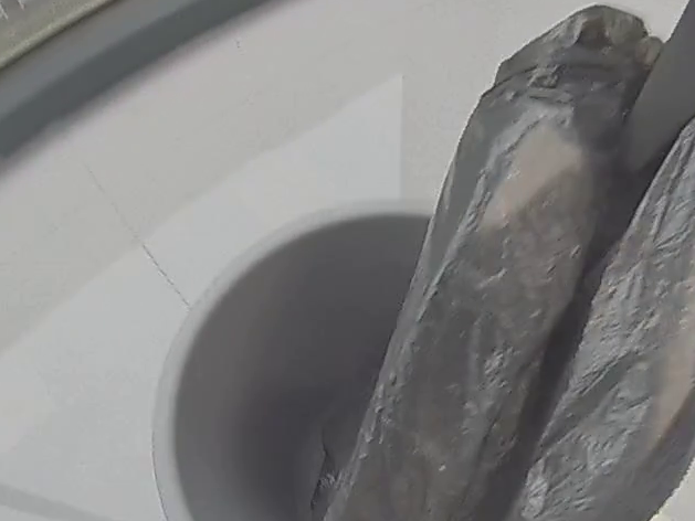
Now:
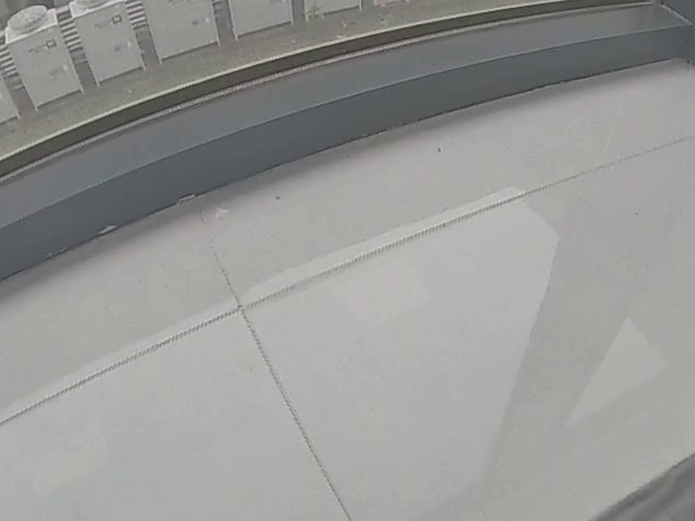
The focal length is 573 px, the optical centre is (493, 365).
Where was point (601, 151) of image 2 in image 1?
[368, 18]
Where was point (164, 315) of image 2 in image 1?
[50, 207]
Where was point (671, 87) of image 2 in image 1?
out of view
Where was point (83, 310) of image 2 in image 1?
out of view
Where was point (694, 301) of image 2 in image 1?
[438, 119]
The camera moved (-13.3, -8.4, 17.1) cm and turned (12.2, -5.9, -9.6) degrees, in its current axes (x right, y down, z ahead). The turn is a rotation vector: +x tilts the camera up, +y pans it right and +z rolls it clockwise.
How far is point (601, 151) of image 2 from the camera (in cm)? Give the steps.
Match in image 1: (368, 18)
Lens distortion: too large to triangulate
Depth by eye ~ 55.8 cm
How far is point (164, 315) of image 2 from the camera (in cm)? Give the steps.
Match in image 1: (50, 207)
Lens distortion: too large to triangulate
Depth by eye ~ 40.0 cm
